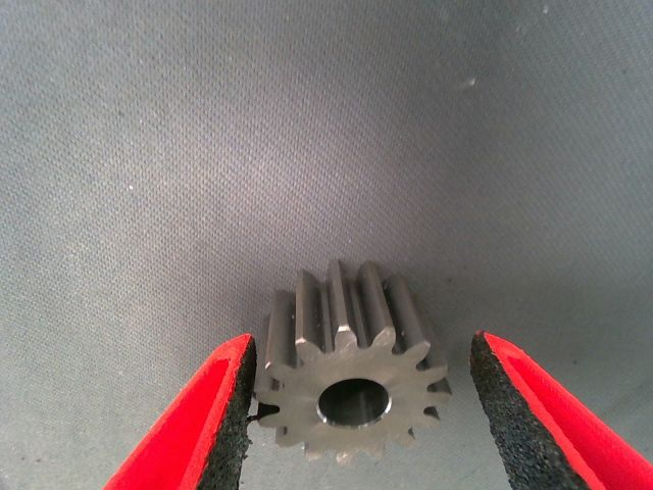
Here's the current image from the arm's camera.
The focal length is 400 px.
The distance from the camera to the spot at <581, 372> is 11.8 cm.
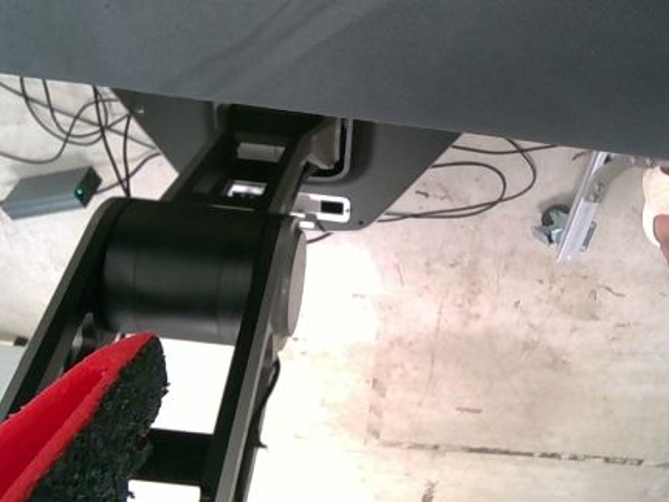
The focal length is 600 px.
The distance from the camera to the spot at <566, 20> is 17.6 cm.
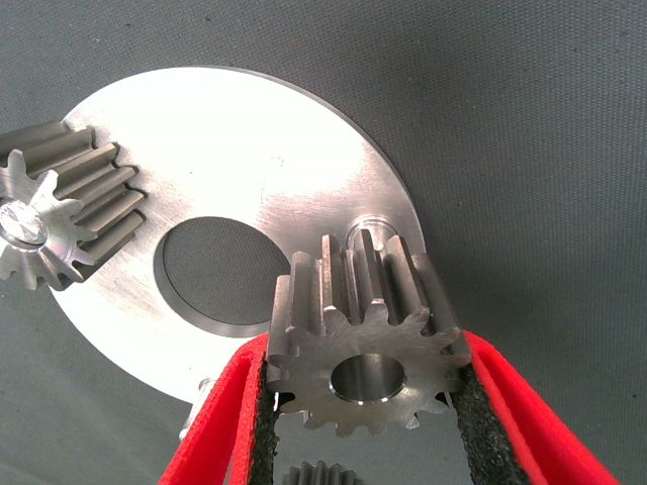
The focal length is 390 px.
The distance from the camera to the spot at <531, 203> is 12.0 cm.
